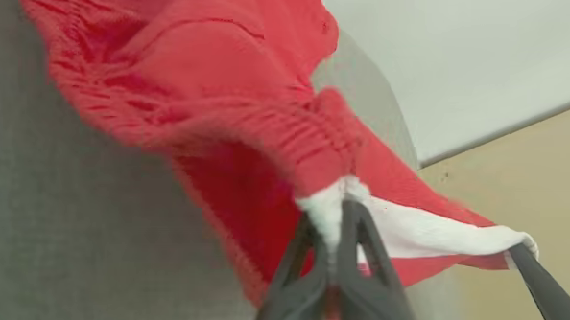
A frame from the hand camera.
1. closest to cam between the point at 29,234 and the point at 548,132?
The point at 29,234 is in front.
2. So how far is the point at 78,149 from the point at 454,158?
Somewhere around 1326 mm.
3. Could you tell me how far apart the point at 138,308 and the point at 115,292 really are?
About 11 mm.
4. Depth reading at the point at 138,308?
Depth: 172 mm.
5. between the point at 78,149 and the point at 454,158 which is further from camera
That would be the point at 454,158.
